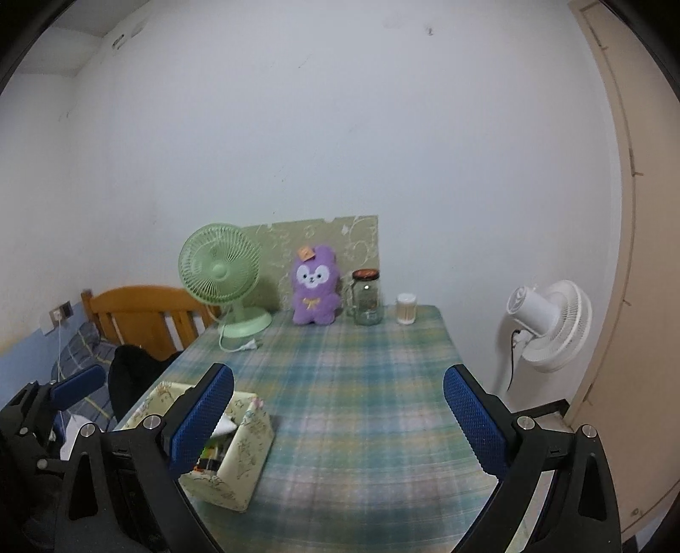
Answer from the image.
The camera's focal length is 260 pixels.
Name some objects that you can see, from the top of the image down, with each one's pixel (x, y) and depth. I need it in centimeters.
1. green desk fan: [219, 265], 57.5 cm
2. purple plush toy: [315, 280], 70.4 cm
3. glass jar: [367, 305], 68.5 cm
4. wooden headboard: [133, 315], 89.6 cm
5. floral fabric storage box: [233, 486], 22.2 cm

